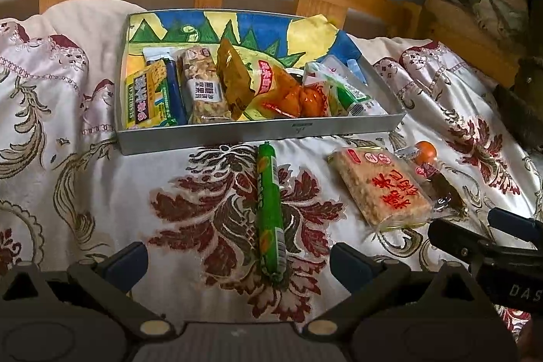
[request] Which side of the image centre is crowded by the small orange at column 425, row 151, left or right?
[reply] right
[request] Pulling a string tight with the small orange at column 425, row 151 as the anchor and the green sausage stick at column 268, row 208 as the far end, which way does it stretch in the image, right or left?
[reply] left
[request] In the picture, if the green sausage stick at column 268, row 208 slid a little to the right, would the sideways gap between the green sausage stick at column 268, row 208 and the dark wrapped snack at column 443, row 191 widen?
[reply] no
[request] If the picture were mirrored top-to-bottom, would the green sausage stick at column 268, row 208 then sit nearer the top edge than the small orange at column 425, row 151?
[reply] yes
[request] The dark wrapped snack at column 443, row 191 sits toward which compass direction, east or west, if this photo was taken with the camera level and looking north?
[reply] east
